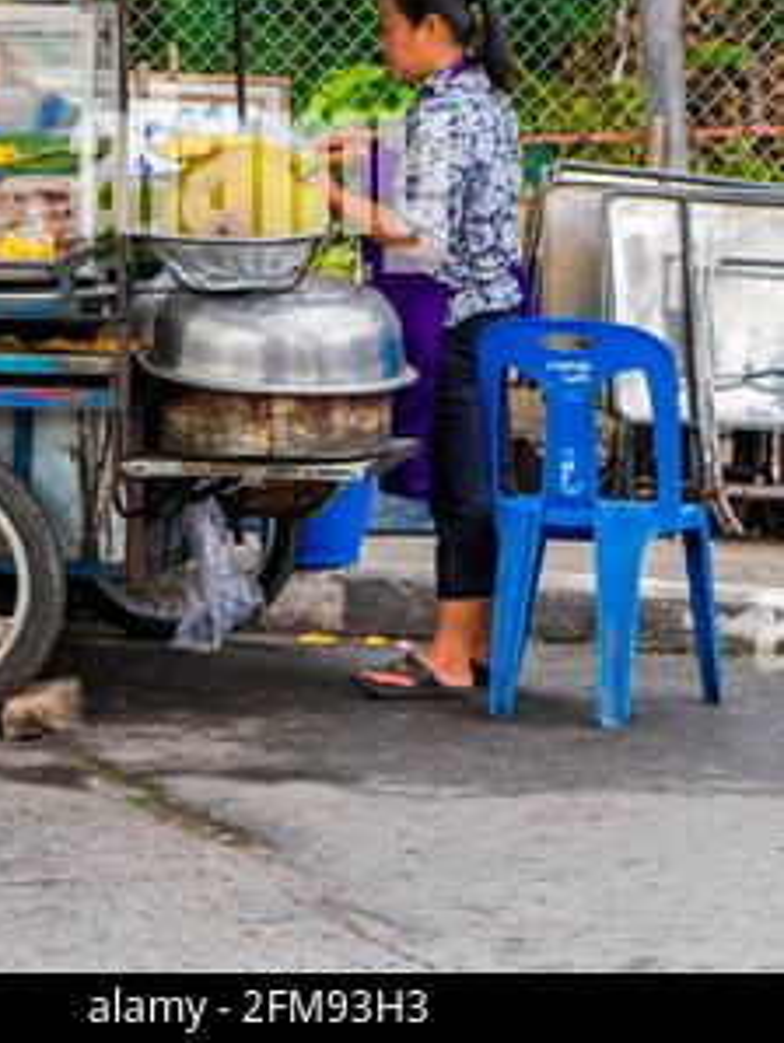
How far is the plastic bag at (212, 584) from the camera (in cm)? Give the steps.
Edges: (214, 497), (197, 652)
Physical span ≈ 36.8 cm
Apparent span = √((214 - 197)² + (652 - 497)²) = 156 px
Focal length ≈ 4370 px
Depth = focal length × physical span / apparent span = 4370 × 36.8 / 156 = 1030.9 cm
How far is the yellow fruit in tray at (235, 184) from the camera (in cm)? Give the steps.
Edges: (171, 184), (327, 184)
Physical span ≈ 36.2 cm
Apparent span = 327 - 171 = 156 px
Depth = focal length × physical span / apparent span = 4370 × 36.2 / 156 = 1014.1 cm
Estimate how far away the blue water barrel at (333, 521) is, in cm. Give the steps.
Edges: (353, 481), (328, 572)
Physical span ≈ 23.8 cm
Apparent span = √((353 - 328)² + (572 - 481)²) = 94 px
Depth = focal length × physical span / apparent span = 4370 × 23.8 / 94 = 1106.4 cm
